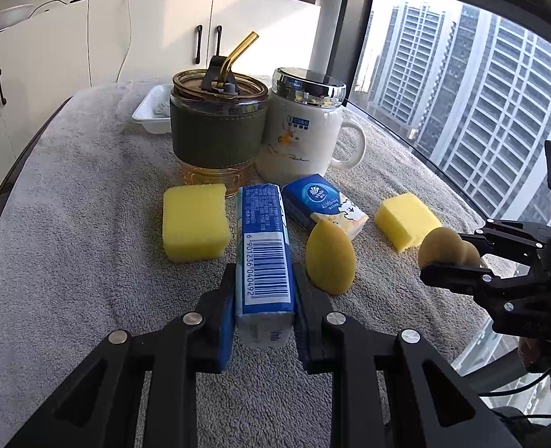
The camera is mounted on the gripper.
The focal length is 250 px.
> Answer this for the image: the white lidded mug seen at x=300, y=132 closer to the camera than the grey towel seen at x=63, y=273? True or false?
False.
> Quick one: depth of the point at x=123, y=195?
Roughly 21.8 cm.
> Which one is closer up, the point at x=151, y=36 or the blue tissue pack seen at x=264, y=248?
The blue tissue pack seen at x=264, y=248.
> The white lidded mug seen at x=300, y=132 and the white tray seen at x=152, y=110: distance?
Roughly 28.4 cm.
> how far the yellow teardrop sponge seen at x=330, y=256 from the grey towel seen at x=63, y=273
Roughly 21.5 cm.
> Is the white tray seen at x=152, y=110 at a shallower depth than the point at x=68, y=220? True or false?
False.
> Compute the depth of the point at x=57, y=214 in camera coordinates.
Roughly 17.9 cm.
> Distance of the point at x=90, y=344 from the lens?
Roughly 11.8 cm.
